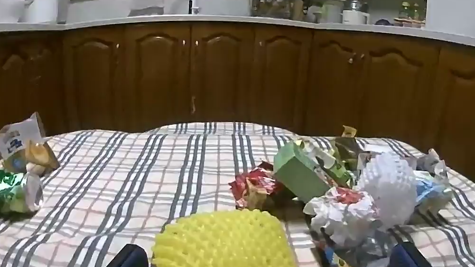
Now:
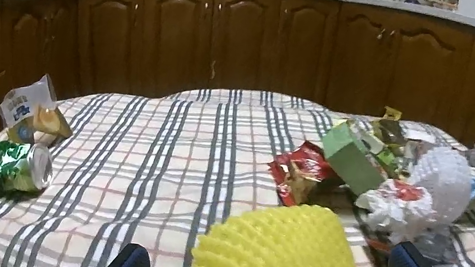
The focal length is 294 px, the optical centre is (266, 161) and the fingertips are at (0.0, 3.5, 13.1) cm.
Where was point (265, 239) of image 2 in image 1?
[206, 235]
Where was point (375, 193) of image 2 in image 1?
[318, 200]
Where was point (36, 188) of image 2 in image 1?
[30, 210]
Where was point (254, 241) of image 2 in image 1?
[197, 236]
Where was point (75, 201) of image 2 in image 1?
[63, 220]
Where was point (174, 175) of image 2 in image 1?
[147, 197]
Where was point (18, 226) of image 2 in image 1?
[14, 240]
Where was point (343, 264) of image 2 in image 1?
[279, 258]
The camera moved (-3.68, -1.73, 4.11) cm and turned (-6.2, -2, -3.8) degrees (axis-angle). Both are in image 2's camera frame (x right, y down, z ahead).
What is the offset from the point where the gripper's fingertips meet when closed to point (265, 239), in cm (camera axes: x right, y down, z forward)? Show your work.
Match in image 1: (206, 235)
Lens distortion: small
Corrected for the turn = (206, 235) rotated by (6.2, 2, 3.8) degrees = (214, 198)
Parallax in x = 214 - 265 = -51 px
Pixels from centre = 214 - 266 = -52 px
Depth = (focal length · move right - pixels from centre · move ahead) / parallax = (294 · (-3.68) - (-52) · 4.11) / (-51) = (-1081.92 - (-213.72)) / (-51) = -868.2 / (-51) = 17.0 cm
Right of the camera ≈ -0.1 cm
Down from the camera ≈ 4.7 cm
From the fingertips = (right, down, depth) - fingertips = (-0.1, 4.7, 17.0) - (0.0, 3.5, 13.1) = (-0.1, 1.2, 3.9) cm
Between the fingers? no
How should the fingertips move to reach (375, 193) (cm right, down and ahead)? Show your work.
Match in image 1: (318, 200)
Lens distortion: too large to triangulate
Depth by eye ≈ 24.9 cm
Right of the camera ≈ 9.7 cm
Down from the camera ≈ 2.9 cm
From the fingertips = (right, down, depth) - fingertips = (9.7, 2.9, 24.9) - (0.0, 3.5, 13.1) = (9.7, -0.6, 11.8) cm
Between the fingers? no
